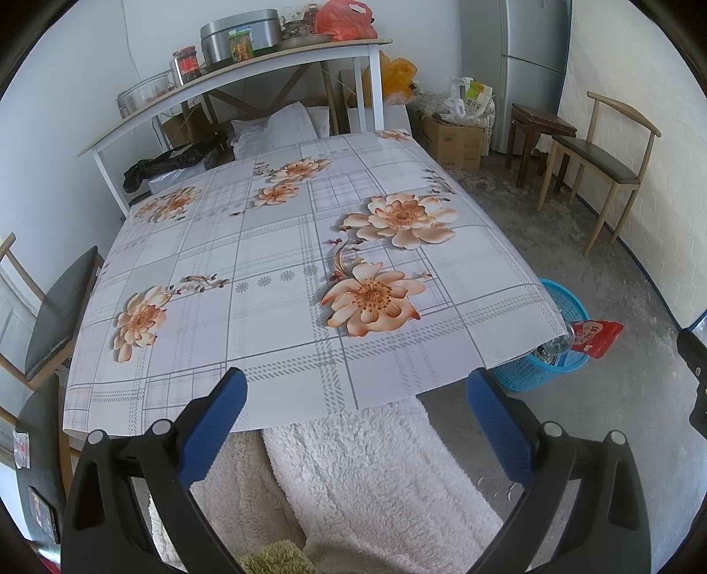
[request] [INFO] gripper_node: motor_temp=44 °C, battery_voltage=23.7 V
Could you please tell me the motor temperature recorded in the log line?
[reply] The recorded motor temperature is 44 °C.
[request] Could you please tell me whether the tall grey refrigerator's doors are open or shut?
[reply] They are shut.
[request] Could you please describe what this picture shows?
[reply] A wide-angle view of a room with a large table under a flowered, checked cloth, chairs at the sides, a raised shelf holding pots and jars behind it, and two dark gripper arms with blue pads in the foreground.
[request] Find the depth of the point at 198,103. [centimetres] Round it. Answer in JSON.
[reply] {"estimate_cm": 133}
[request] Looking at this photo, what's the depth of the basket at 568,305? [centimetres] Round it. Answer in JSON.
[reply] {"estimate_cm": 52}
[request] From the camera, how far is the point at 376,486? [centimetres] Round it. Answer in JSON.
[reply] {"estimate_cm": 16}
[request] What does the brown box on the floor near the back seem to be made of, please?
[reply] It seems to be made of cardboard.
[request] How much distance separates the camera from the table at 274,274? [centimetres] Round it. Answer in JSON.
[reply] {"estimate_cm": 27}
